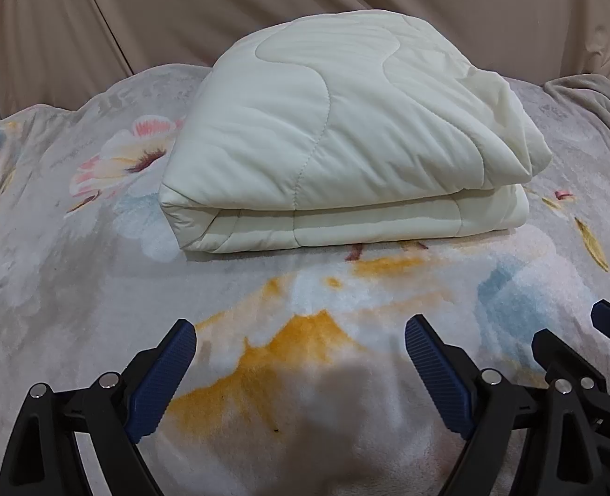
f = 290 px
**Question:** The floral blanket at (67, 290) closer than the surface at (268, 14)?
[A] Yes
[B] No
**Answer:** A

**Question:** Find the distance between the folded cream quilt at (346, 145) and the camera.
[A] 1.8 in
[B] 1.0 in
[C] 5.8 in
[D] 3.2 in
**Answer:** C

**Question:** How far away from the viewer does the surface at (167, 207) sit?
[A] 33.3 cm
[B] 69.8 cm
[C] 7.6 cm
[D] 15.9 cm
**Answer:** D

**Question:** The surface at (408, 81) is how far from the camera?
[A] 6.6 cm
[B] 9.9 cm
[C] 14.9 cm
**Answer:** C

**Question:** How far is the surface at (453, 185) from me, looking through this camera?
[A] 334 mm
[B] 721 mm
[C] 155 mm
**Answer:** C

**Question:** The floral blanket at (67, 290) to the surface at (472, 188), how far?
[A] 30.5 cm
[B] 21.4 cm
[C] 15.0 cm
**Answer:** A

